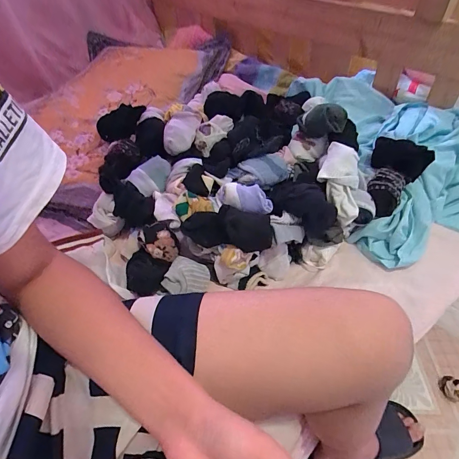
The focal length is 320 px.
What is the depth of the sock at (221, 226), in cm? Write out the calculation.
Edges: (181, 223), (274, 234)
Actual size ~ 15.0 cm
Size in pixels = sqrt((274 - 181)**2 + (234 - 223)**2) = 94 px
Distance from the camera = focal length * actual size / size in pixels = 320 * 15.0 / 94 = 51.1 cm
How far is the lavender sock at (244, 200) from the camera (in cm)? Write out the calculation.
Edges: (215, 196), (272, 203)
Actual size ~ 9.5 cm
Size in pixels = sqrt((272 - 215)**2 + (203 - 196)**2) = 57 px
Distance from the camera = focal length * actual size / size in pixels = 320 * 9.5 / 57 = 53.3 cm
